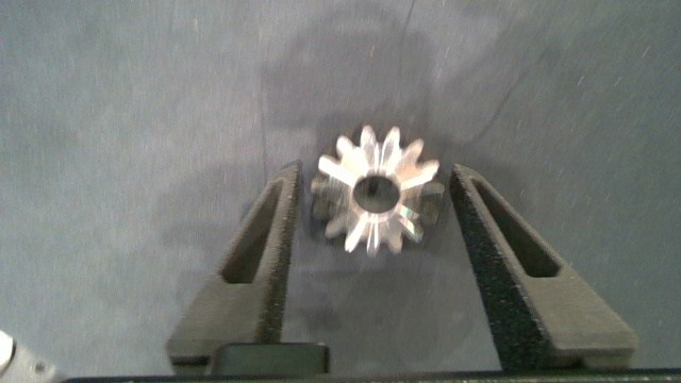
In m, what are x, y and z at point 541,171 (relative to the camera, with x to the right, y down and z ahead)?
(0.074, -0.008, 0.130)

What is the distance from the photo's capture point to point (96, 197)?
0.470 feet

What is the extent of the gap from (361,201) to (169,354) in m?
0.07

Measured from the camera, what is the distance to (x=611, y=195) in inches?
5.15

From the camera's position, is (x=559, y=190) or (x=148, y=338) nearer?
(x=559, y=190)

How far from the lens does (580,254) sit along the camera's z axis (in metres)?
0.14

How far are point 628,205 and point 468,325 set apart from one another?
3.11 inches

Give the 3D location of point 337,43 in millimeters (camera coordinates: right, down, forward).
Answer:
(-3, -52, 120)

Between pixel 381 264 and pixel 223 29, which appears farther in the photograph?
pixel 381 264

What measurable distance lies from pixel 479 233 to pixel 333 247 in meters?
0.07

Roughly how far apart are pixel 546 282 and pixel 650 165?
0.09 meters

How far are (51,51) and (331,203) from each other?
0.386 ft

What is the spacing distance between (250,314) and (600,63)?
13.5 centimetres

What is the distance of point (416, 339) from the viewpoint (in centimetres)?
15.6

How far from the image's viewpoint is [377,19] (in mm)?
117

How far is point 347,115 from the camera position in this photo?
0.13 m

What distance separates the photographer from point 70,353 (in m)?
0.17

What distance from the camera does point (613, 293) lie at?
0.14 m

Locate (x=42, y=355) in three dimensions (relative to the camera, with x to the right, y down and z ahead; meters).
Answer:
(-0.151, 0.082, 0.172)

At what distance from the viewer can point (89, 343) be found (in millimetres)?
168

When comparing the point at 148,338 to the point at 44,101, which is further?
the point at 148,338
